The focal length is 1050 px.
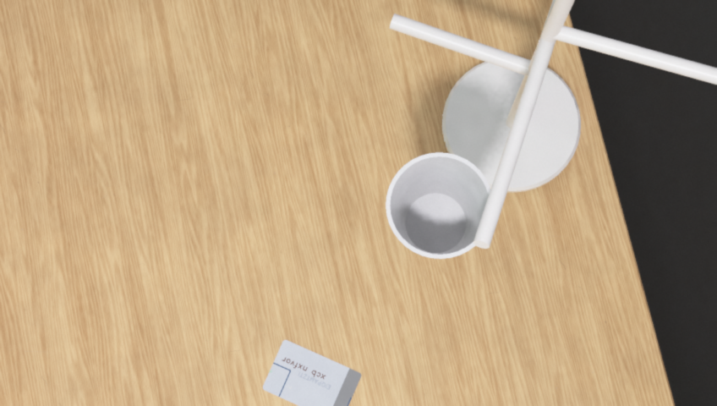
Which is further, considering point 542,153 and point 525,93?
point 542,153

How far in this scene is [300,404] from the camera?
1.045m

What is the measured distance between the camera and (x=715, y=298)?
5.036 feet

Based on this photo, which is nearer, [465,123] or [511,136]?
[511,136]

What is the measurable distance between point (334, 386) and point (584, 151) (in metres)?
0.349

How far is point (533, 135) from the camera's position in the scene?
1070mm

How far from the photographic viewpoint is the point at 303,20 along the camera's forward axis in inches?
43.87

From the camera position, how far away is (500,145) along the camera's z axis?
1069 mm

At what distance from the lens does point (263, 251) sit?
1.074 metres

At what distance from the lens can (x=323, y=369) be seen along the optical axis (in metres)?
1.051

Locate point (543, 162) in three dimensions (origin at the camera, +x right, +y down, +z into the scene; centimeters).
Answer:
(18.7, -4.1, 106.5)

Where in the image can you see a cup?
(437,205)

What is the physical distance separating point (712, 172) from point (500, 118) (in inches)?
19.38

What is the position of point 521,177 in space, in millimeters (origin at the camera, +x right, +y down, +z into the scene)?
(164, -26, 1063)

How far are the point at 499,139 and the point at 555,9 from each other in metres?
0.336

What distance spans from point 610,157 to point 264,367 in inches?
43.19

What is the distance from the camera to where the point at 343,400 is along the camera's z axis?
3.427 ft

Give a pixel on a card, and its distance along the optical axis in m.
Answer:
[310,378], 1.049 m
